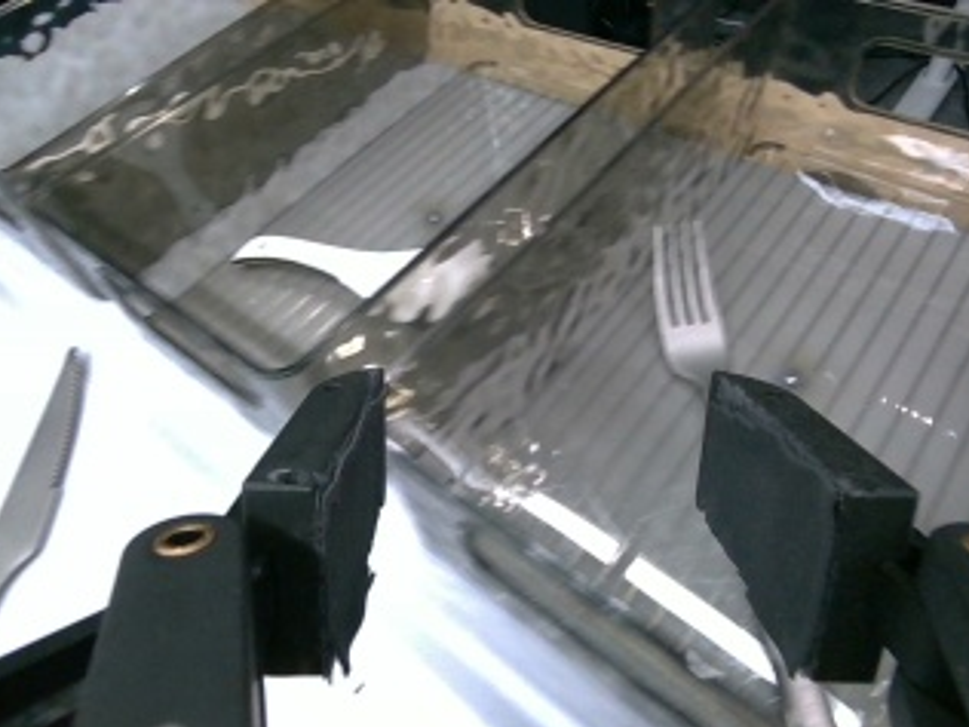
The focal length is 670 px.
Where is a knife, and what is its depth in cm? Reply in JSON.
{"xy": [19, 529], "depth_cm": 24.9}
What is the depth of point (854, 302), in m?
0.259
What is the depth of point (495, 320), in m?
0.202
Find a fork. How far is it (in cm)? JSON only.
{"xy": [691, 338], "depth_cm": 25.7}
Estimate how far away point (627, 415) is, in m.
0.243
